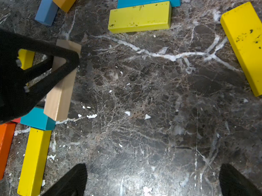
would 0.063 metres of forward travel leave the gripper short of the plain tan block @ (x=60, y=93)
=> Yes.
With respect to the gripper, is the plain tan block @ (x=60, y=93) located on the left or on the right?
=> Left.
